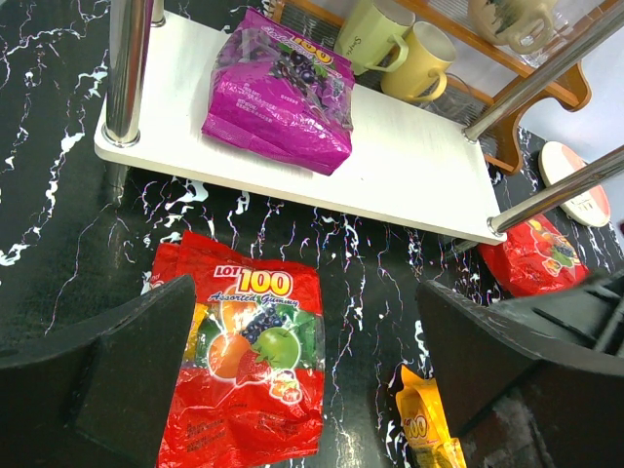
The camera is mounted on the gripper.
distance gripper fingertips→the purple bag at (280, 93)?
Close to 0.235 m.
